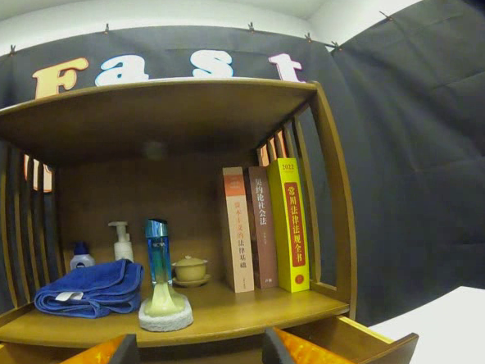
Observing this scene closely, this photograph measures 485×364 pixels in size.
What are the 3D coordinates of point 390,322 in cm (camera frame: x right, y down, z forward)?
(39.5, 36.5, 51.2)

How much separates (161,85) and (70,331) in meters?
0.467

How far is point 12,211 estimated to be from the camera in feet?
1.331

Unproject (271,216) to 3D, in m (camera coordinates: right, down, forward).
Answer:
(0.063, 0.083, 0.569)

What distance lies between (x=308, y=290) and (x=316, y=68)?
4.695 feet

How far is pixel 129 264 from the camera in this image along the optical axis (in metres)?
0.504

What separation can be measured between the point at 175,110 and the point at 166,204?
32.2 centimetres

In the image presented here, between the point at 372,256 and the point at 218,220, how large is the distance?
2.790 feet

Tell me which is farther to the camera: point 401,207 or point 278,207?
point 401,207

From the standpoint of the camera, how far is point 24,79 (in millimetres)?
982

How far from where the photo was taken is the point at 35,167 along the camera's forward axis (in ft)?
1.773

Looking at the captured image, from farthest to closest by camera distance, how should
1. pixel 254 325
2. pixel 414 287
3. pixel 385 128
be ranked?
pixel 385 128 → pixel 414 287 → pixel 254 325

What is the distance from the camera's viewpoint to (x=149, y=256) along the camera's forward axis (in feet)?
2.014

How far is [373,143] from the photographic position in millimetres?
1324

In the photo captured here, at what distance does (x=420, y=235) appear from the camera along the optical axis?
46.10 inches

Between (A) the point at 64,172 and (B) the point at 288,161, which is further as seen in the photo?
(A) the point at 64,172

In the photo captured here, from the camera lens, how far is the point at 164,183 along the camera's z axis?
28.19 inches

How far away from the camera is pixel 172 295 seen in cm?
36.9

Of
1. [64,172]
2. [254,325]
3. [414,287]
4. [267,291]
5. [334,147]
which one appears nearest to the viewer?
[254,325]

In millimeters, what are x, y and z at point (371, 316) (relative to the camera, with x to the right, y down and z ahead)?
(681, 703, 1067)

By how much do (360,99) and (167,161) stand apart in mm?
1245

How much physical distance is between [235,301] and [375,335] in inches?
10.58

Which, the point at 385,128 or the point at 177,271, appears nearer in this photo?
the point at 177,271
